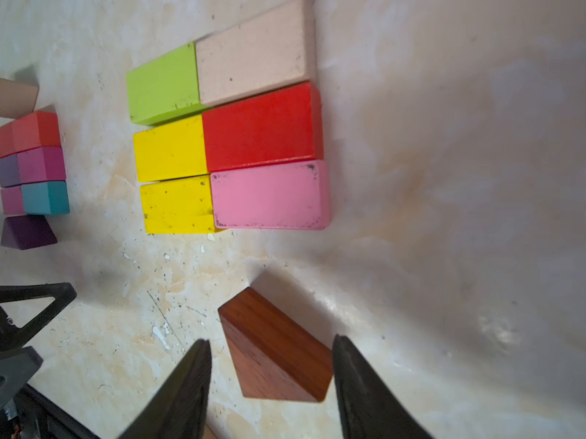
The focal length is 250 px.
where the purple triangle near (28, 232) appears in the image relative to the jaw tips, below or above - above
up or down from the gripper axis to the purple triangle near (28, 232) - down
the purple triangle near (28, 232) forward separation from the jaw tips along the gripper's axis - 15 cm
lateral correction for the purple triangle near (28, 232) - left by 25 cm
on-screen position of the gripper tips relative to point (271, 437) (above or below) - above
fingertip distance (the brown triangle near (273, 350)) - 2 cm
